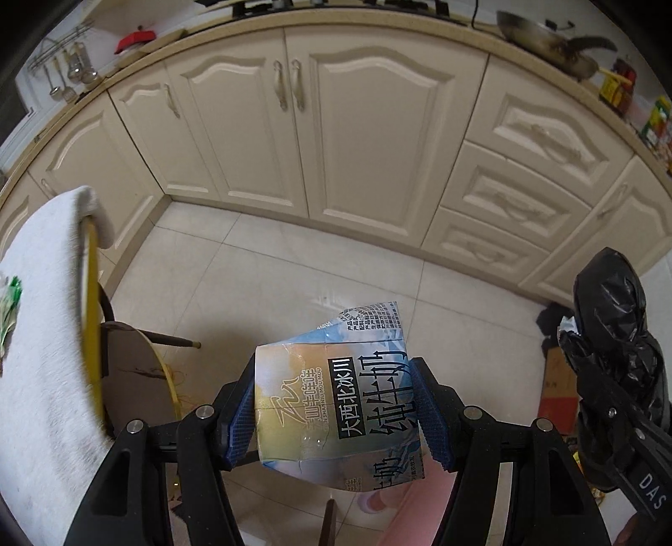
Which one is closer to the lens, pixel (226, 345) or pixel (306, 70), in this image?
Answer: pixel (306, 70)
Estimate how far from the lens pixel (286, 448) is. Report lengths in millimetres.
Answer: ~81mm
Need depth of pixel (408, 110) from the camera. Report lengths in millimetres.
Answer: ~416mm
In this image, which is closer: pixel (429, 310) or pixel (276, 223)?
Answer: pixel (429, 310)
From the camera, how far is pixel (175, 185) in millimetres?
Answer: ~903mm
